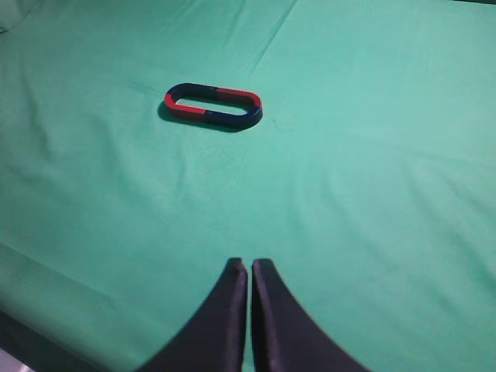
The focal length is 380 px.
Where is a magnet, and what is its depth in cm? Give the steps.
Pixel: (233, 118)
Edge pixels: (164, 99), (262, 113)
Apparent size = sqrt((262 - 164)^2 + (113 - 99)^2) = 99 px
Physical size: about 14.9 cm
Distance = focal length * physical size / apparent size = 380 * 14.9 / 99 = 57.2 cm
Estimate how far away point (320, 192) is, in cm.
47.5
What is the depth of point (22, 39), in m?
0.747
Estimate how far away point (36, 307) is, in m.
0.405
